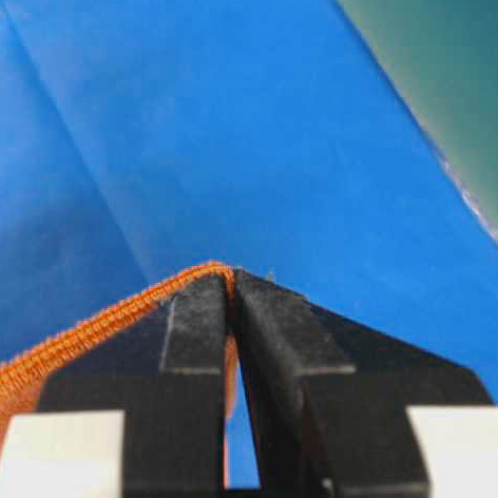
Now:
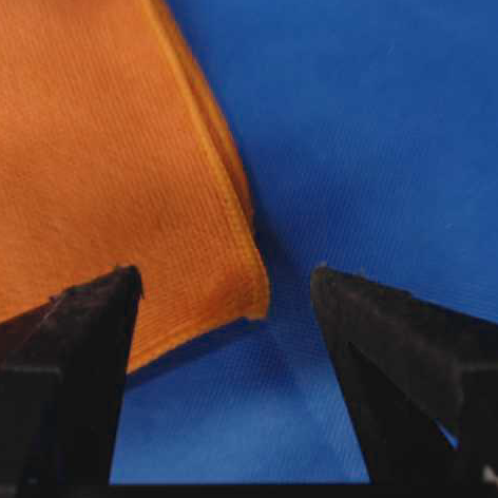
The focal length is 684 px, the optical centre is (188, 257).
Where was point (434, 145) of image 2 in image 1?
hidden
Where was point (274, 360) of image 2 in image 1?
out of view
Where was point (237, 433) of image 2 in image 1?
out of view
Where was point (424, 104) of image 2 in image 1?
hidden
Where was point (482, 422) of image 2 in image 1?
on the gripper
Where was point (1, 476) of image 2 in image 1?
on the gripper
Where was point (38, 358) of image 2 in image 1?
on the gripper
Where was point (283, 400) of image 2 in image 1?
out of view
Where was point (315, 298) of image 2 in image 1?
on the gripper
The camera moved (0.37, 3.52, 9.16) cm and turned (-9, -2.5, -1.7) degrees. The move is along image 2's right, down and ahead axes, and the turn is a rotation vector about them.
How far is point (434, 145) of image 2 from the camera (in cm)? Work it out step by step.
Same point in image 1: hidden, so can't triangulate
Depth ≈ 22.1 cm
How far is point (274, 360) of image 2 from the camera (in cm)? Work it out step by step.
Same point in image 1: out of view, so can't triangulate
Depth ≈ 20.7 cm
